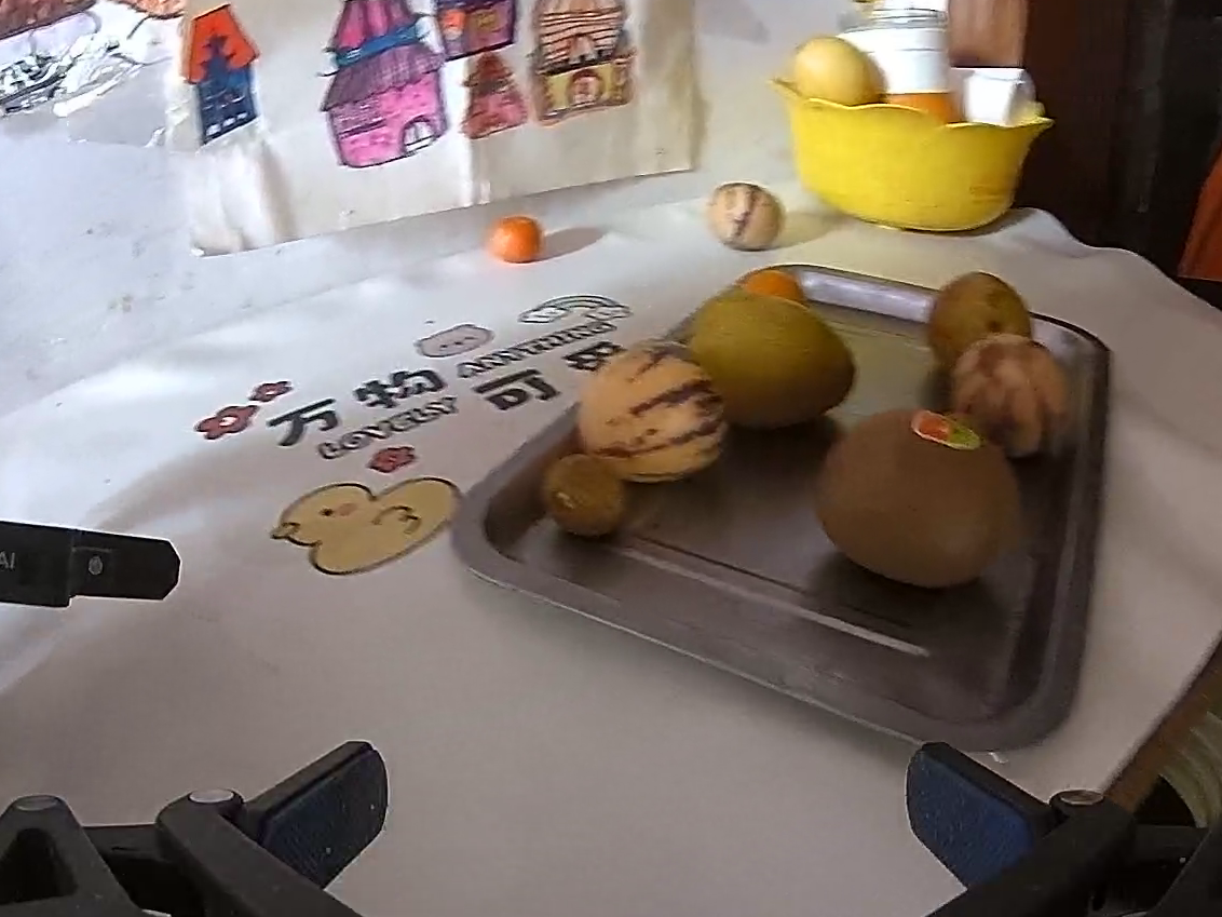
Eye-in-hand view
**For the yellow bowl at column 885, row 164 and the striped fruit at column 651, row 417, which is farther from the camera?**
The yellow bowl

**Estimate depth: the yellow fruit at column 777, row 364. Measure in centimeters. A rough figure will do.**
Approximately 30 cm

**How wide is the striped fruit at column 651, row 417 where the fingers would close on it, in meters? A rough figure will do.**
Approximately 0.05 m

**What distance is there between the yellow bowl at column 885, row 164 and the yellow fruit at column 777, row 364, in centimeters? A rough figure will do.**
Approximately 28 cm

